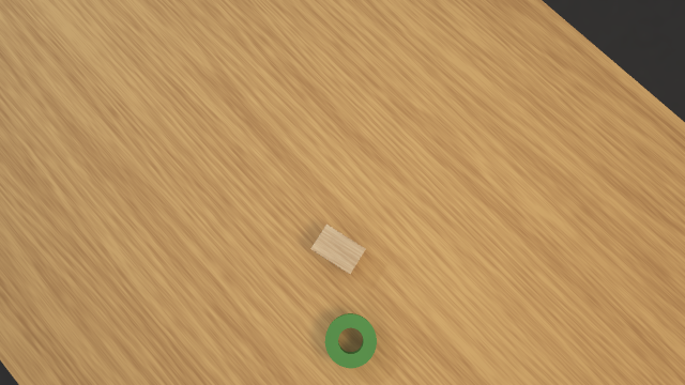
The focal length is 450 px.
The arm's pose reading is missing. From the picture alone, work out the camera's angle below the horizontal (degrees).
Approximately 78 deg.
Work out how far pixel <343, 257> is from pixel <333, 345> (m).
Approximately 0.113 meters.
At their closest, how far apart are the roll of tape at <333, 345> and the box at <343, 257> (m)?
Approximately 0.051 meters.
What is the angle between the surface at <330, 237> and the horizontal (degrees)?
Approximately 0 deg.
